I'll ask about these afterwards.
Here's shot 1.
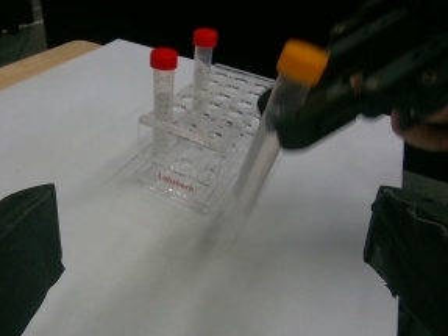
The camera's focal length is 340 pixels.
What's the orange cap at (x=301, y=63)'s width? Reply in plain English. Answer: 20 millimeters, roughly.
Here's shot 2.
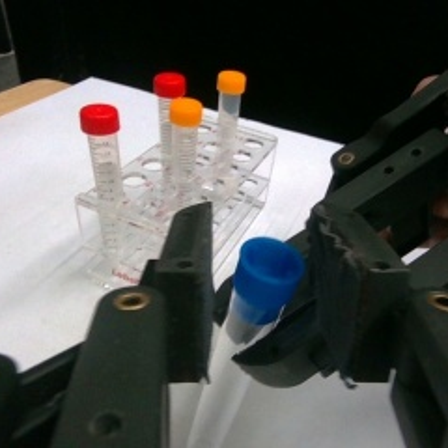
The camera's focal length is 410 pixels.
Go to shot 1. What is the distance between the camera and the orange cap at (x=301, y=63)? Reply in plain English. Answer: It's 151 millimeters away.
